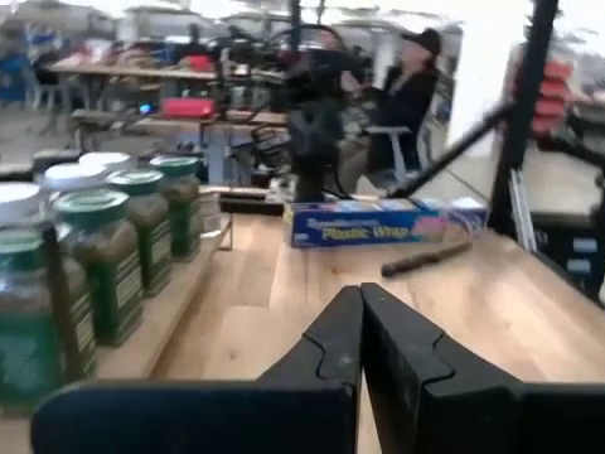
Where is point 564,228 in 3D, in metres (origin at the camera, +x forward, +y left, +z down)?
(0.760, -0.507, 0.004)

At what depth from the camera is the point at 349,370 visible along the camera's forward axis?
0.062m

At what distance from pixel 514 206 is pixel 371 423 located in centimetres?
56.0

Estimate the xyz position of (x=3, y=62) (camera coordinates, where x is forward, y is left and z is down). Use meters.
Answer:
(3.959, 2.803, -1.542)

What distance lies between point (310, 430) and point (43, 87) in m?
5.056

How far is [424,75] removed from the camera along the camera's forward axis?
2.381 metres

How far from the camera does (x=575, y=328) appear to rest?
0.441 metres

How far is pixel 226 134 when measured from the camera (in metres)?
2.252

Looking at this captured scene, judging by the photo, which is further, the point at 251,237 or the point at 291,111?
the point at 251,237

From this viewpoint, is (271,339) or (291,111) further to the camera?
(291,111)

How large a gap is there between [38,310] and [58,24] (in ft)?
16.220

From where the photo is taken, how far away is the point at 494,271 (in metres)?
0.572

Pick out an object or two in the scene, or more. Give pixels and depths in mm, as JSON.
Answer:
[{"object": "seated person", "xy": [409, 87], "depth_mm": 2431}]

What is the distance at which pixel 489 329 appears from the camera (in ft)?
1.413

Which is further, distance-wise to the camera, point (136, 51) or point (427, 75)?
point (136, 51)

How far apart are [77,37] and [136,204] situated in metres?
4.797

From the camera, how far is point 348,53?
1.923ft

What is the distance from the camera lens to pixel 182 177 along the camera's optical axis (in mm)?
401
